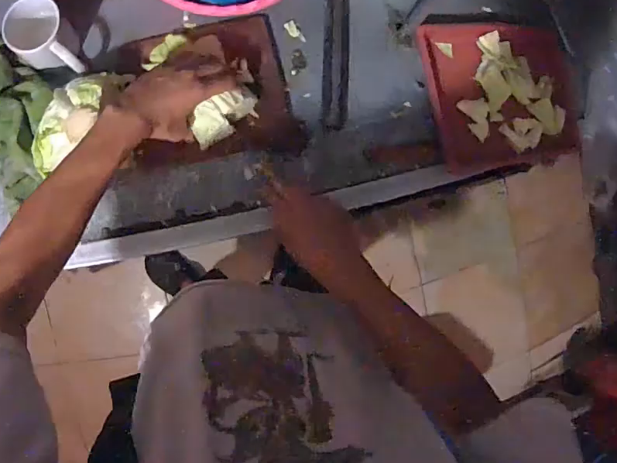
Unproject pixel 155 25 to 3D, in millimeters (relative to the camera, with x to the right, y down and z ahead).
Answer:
(-244, -332, 694)

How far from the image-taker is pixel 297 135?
608 mm

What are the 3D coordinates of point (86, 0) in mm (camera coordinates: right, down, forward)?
(-303, -315, 552)

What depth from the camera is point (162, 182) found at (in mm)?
580

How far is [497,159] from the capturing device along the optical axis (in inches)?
26.32

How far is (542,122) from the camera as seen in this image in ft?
2.191

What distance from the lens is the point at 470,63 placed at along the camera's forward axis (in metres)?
0.637

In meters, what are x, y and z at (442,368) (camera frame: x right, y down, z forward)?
(0.142, 0.145, 0.473)

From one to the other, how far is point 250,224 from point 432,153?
0.266 metres

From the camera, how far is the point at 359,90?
62.0 centimetres

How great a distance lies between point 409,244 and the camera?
1.479 meters

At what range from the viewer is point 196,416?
336mm

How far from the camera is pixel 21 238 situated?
353 mm
